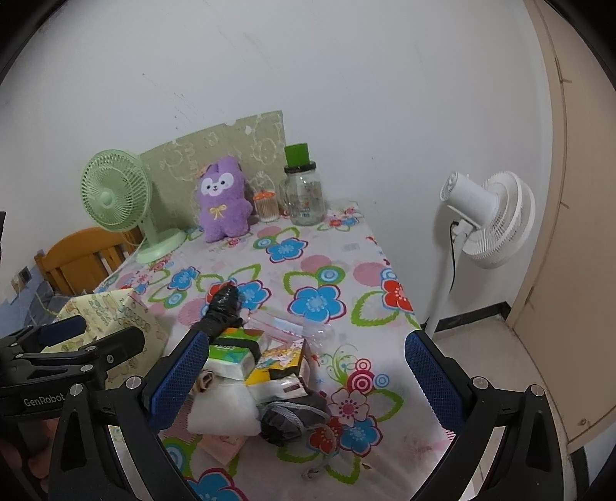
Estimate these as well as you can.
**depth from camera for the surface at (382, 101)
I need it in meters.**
Roughly 0.51 meters.

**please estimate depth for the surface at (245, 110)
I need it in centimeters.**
52 centimeters, roughly.

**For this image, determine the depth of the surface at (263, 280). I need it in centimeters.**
Maybe 40 centimeters.

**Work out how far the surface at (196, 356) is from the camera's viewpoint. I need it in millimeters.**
94 millimeters, roughly.

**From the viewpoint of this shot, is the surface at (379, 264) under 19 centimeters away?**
nope

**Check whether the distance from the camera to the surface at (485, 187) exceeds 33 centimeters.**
yep

